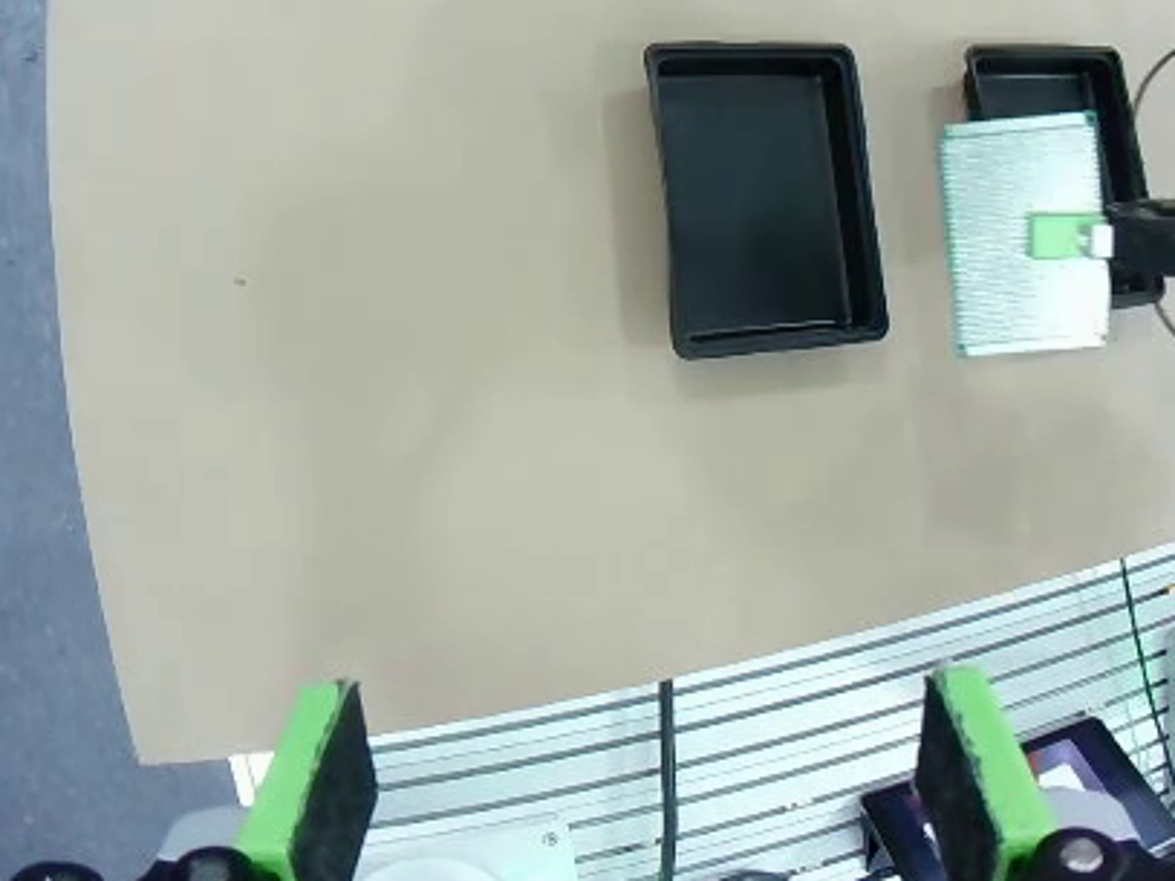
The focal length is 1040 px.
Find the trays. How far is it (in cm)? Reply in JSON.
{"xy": [766, 197], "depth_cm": 64.6}
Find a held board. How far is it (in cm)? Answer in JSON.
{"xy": [1020, 238], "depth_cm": 50.6}
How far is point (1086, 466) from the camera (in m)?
0.701
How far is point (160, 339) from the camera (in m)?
0.557
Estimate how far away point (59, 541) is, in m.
1.314
